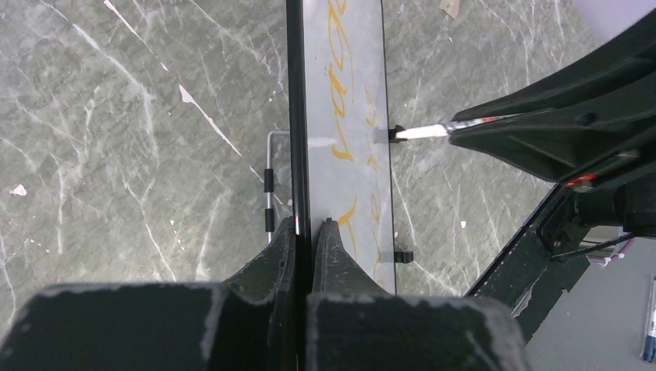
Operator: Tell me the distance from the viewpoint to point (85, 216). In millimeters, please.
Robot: 324 millimeters
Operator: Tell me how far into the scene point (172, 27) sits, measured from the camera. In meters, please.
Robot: 0.360 meters
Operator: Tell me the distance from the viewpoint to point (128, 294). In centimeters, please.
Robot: 3.6 centimeters
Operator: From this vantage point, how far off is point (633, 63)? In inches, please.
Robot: 7.0 inches
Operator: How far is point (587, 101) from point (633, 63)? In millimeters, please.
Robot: 26 millimeters
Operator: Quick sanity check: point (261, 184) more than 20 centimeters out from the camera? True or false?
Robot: true
